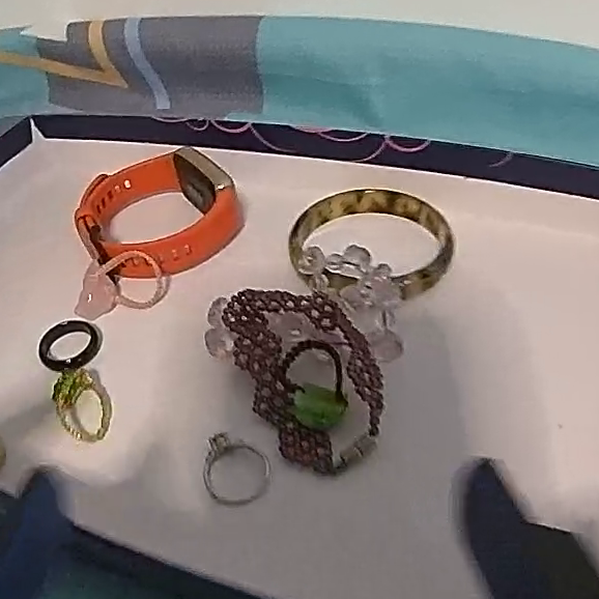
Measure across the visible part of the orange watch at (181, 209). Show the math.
Real size: about 6.1 cm
Edges: (83, 243), (235, 191)
Apparent size = sqrt((235 - 83)^2 + (243 - 191)^2) = 161 px
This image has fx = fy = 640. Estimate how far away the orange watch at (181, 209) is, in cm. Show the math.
Distance from the camera = focal length * real size / apparent size = 640 * 6.1 / 161 = 24.2 cm
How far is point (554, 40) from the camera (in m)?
0.281
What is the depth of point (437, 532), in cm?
15.2
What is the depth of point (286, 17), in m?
0.333
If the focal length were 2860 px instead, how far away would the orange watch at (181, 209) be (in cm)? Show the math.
Distance from the camera = focal length * real size / apparent size = 2860 * 6.1 / 161 = 108.4 cm
